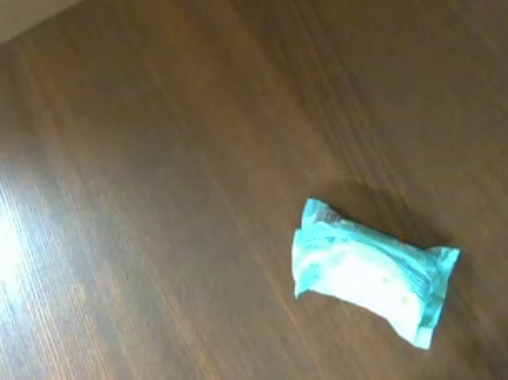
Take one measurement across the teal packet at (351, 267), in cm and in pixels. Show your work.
True size ~ 11.4 cm
Edge pixels: (292, 247), (443, 300)
Size in pixels = sqrt((443 - 292)**2 + (300 - 247)**2) = 160 px
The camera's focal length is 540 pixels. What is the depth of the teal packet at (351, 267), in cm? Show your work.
Distance = focal length * true size / size in pixels = 540 * 11.4 / 160 = 38.5 cm
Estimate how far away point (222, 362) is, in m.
0.414
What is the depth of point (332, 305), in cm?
41.9
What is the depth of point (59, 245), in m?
0.460
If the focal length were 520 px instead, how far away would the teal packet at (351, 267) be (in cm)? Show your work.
Distance = focal length * true size / size in pixels = 520 * 11.4 / 160 = 37.0 cm
